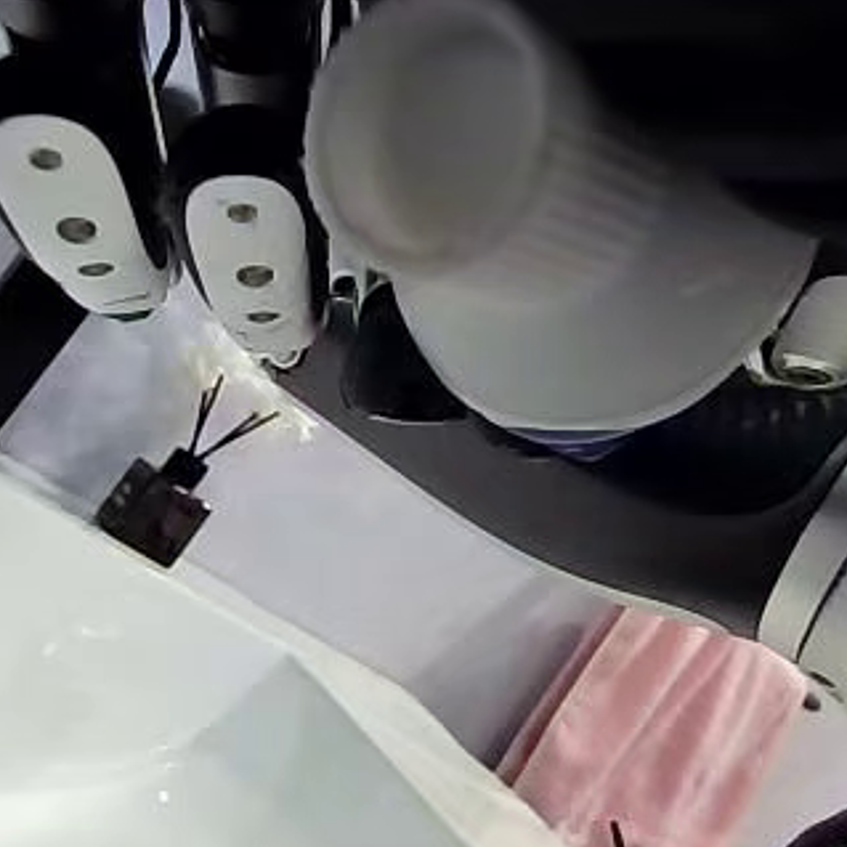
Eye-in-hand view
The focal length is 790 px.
Find the depth of the white cap located at (500, 211). Measure in m. Digits only.
0.061
Edge to edge, how wide is the white cap located at (500, 211) in m? Digits only.
0.046
